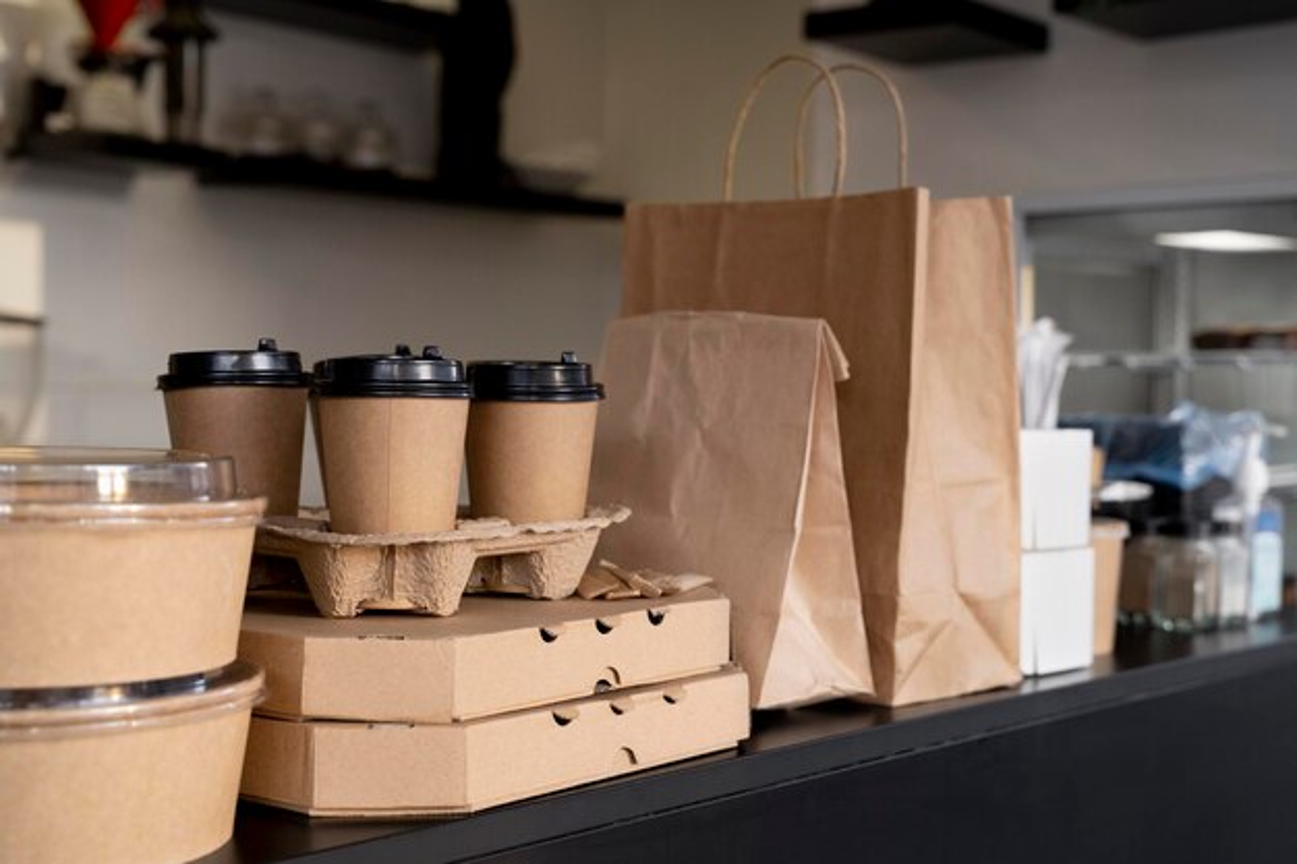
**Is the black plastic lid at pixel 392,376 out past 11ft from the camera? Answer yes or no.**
no

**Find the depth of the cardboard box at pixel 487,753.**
Close to 4.9ft.

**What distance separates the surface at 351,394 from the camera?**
Depth: 5.1ft.

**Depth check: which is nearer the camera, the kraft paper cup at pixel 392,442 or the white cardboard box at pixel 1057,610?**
The kraft paper cup is in front.

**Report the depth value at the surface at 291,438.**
Around 5.4ft.

